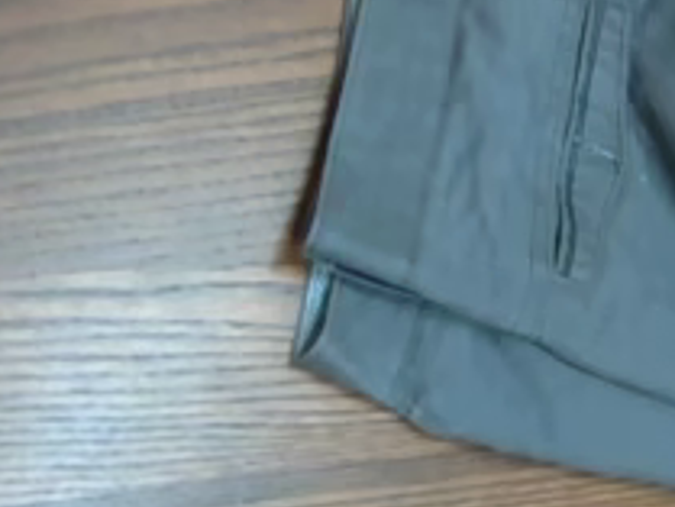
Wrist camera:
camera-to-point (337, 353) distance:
38.7 cm
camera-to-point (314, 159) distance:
40.3 cm
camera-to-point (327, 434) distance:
38.0 cm
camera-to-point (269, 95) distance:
40.3 cm
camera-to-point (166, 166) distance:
38.2 cm
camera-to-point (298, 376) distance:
38.2 cm
